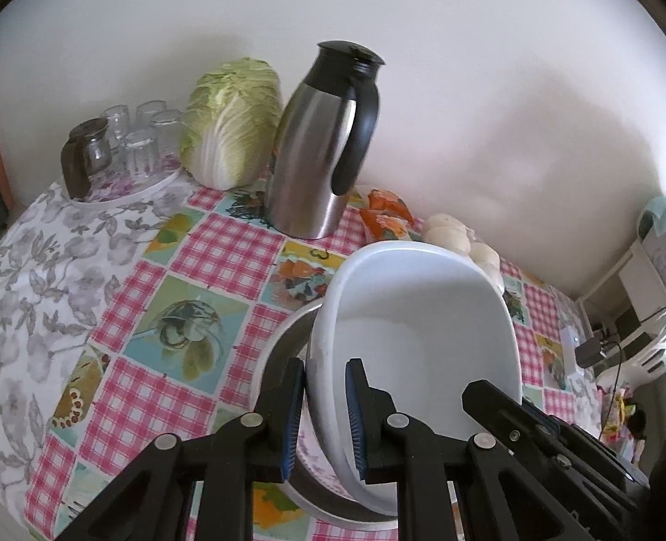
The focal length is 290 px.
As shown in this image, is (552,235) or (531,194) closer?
(531,194)

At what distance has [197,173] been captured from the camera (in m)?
0.381

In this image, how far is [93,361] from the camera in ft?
0.699

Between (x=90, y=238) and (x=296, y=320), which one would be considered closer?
(x=296, y=320)

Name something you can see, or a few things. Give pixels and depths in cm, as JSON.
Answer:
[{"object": "checked tablecloth", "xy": [208, 261], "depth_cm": 33.7}]

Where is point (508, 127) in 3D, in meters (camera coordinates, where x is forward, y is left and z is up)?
(0.402, -0.324, 0.269)

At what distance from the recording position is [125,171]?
1.141ft

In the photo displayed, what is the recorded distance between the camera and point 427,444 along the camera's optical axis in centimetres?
6.2

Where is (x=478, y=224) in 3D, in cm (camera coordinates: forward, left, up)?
(56.4, -32.0, 10.5)

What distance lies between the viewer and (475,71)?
348 mm

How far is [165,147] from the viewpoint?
391 millimetres

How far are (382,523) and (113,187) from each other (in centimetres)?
57.8

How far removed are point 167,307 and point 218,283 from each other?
70 millimetres

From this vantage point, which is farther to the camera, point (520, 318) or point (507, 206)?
point (507, 206)

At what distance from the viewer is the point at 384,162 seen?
0.512 m

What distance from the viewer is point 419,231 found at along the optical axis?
503 mm

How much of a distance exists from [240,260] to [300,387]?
286mm

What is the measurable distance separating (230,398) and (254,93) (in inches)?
13.95
